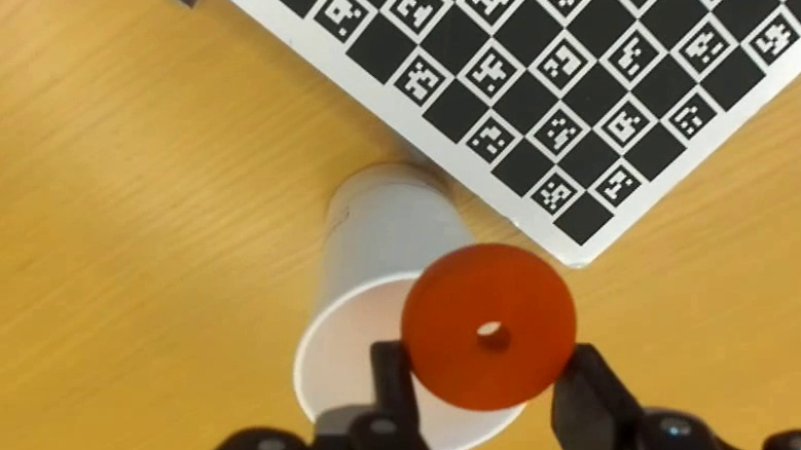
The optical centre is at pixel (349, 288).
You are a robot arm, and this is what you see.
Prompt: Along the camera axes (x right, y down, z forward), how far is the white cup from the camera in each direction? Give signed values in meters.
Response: [0.018, -0.022, 0.274]

